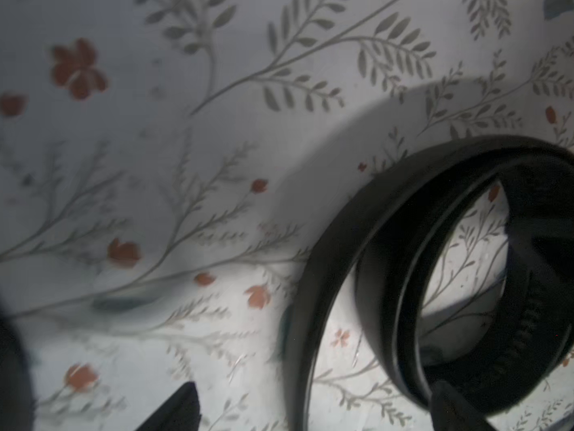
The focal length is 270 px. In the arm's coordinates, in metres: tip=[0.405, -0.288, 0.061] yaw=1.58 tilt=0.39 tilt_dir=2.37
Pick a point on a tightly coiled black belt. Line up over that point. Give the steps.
Tightly coiled black belt: pixel (409, 219)
Spot straight below the gripper: (292, 339)
Offset right in the picture ~ 0.043 m
Offset up in the picture ~ 0.054 m
Picture right, in the arm's axes = (cos(yaw), sin(yaw)) = (cos(1.58), sin(1.58)) = (-0.009, 1.000)
Picture up, in the arm's axes = (-sin(yaw), cos(yaw)) = (-1.000, -0.009)
Move = offset right * picture right + offset up * picture up = 0.043 * (-0.009, 1.000) + 0.054 * (-1.000, -0.009) = (-0.054, 0.043) m
Goal = tip + move = (0.405, -0.288) + (-0.054, 0.043) = (0.351, -0.245) m
Length of the move = sqrt((-0.054)**2 + 0.043**2) = 0.069 m
Lined up before moving (within 0.02 m)? 0.069 >= 0.02, so no
